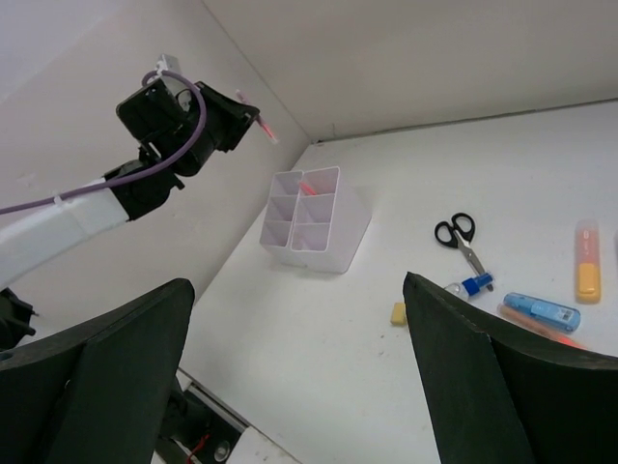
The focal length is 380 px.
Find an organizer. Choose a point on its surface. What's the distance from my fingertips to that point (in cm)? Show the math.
Where the fingertips would meet: pixel (297, 284), depth ≈ 14.9 cm
Organizer: pixel (312, 231), depth ≈ 72.8 cm
Forward = object depth − fingertip depth = 72.8 − 14.9 = 57.9 cm
Right of the fingertips ≈ 0.8 cm
Down from the fingertips ≈ -2.6 cm
Total distance = √(forward² + right² + down²) = √(57.9² + 0.8² + (-2.6)²) = 58.0 cm
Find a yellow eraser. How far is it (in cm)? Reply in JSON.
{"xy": [398, 318], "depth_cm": 56.9}
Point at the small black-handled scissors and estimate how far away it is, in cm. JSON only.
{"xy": [458, 231], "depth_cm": 61.3}
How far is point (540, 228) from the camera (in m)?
0.54
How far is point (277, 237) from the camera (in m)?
0.82
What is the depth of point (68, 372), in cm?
7.3
